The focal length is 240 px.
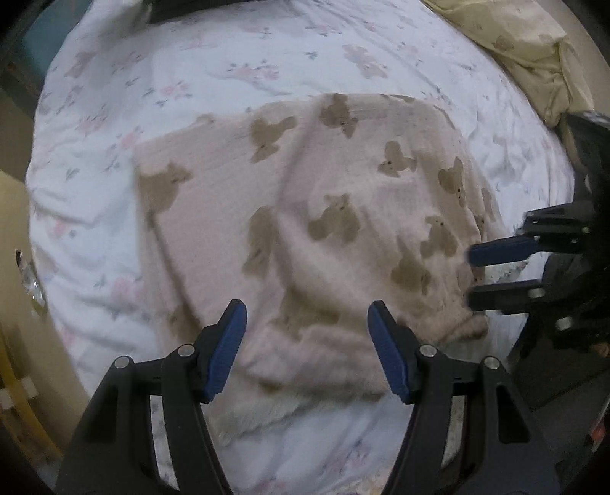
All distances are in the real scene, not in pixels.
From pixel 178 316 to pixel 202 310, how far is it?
0.016 meters

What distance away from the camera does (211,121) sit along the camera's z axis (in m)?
0.157

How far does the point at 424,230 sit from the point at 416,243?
0.048ft

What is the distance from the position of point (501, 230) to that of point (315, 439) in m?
0.281

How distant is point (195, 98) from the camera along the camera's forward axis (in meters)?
0.161

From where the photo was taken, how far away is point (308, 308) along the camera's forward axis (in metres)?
0.146

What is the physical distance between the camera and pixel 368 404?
0.145m

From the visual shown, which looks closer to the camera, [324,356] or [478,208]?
[324,356]

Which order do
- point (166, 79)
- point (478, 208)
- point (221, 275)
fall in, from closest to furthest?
1. point (221, 275)
2. point (166, 79)
3. point (478, 208)

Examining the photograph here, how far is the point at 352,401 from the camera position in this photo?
0.143 meters

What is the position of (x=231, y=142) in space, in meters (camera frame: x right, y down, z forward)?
(-0.055, -0.076, 0.157)

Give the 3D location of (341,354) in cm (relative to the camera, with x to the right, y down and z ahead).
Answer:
(2.4, 7.5, 14.7)

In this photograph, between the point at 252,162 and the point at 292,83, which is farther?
the point at 292,83

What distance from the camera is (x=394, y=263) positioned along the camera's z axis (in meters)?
0.168

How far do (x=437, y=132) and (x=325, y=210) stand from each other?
0.170 metres

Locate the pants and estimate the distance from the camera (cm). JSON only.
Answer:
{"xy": [313, 228], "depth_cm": 15.7}

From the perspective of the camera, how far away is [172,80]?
6.29 inches

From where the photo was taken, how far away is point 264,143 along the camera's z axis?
0.531ft
